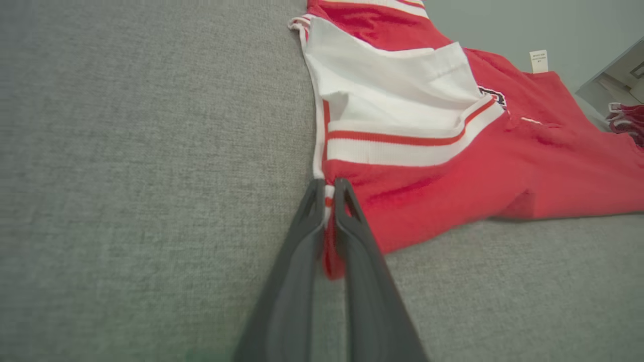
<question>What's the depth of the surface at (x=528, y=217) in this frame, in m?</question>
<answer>That's 0.16 m.</answer>
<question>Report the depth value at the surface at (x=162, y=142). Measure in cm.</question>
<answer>Approximately 10 cm.</answer>
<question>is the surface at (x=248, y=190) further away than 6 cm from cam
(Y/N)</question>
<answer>Y</answer>
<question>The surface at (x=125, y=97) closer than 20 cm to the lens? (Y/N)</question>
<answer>Y</answer>
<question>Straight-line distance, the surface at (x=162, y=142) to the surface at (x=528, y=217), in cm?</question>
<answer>roughly 21 cm</answer>
